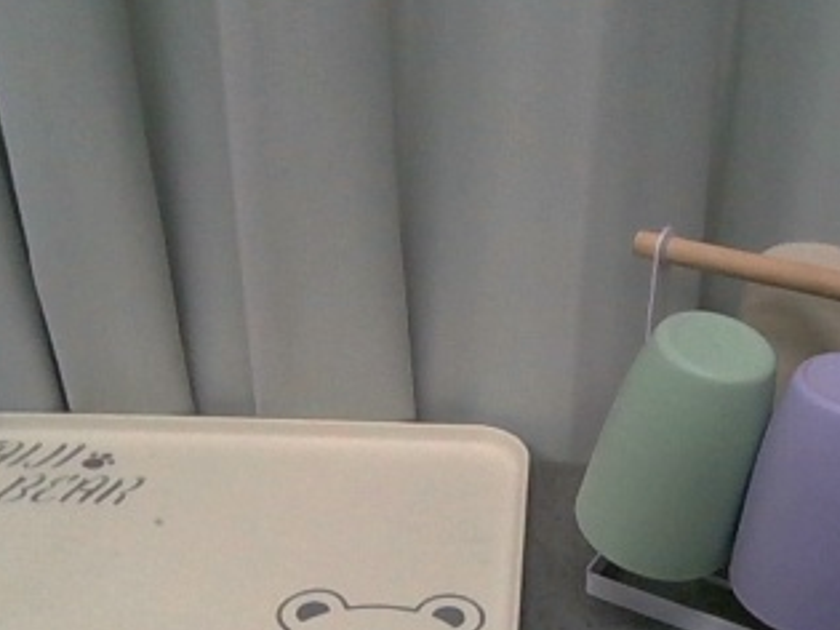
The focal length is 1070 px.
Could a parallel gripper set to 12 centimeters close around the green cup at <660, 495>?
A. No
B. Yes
B
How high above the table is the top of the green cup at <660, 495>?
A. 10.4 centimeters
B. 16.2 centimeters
B
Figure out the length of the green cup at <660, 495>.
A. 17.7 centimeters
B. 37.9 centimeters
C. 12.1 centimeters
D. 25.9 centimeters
C
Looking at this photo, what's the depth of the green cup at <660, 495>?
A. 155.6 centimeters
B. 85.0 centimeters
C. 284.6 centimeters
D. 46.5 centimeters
D
